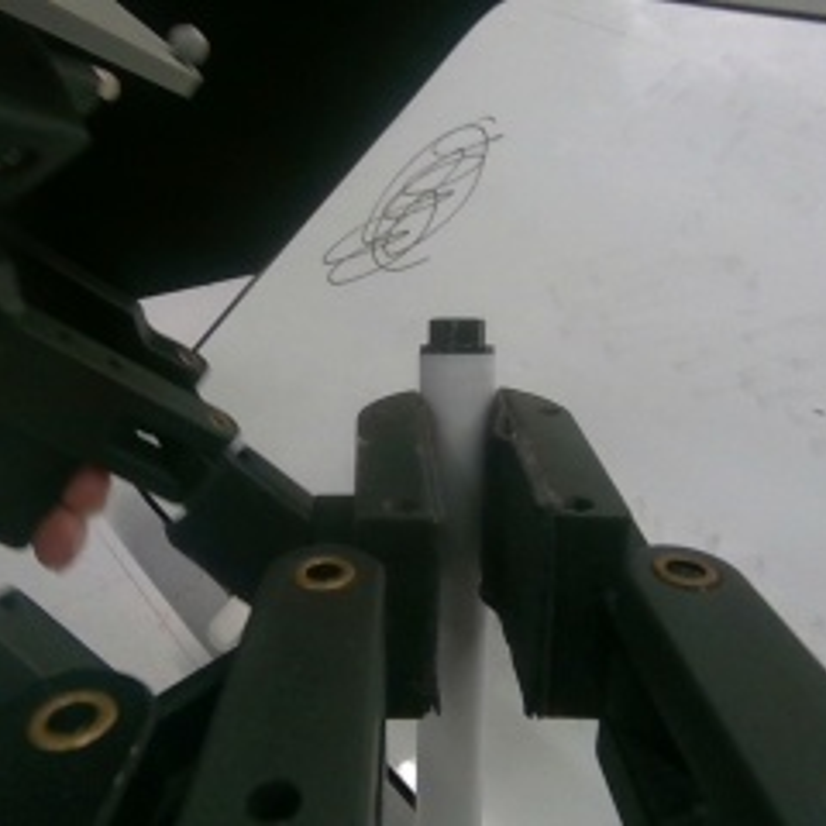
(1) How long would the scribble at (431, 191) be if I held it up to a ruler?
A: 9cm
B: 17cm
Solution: A
